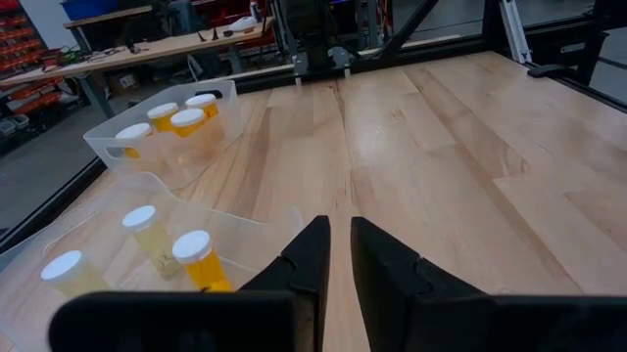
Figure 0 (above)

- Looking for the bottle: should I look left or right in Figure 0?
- Left
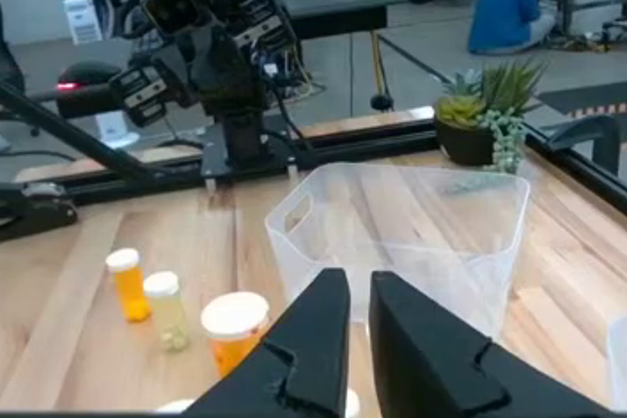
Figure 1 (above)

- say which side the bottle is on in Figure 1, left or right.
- Left
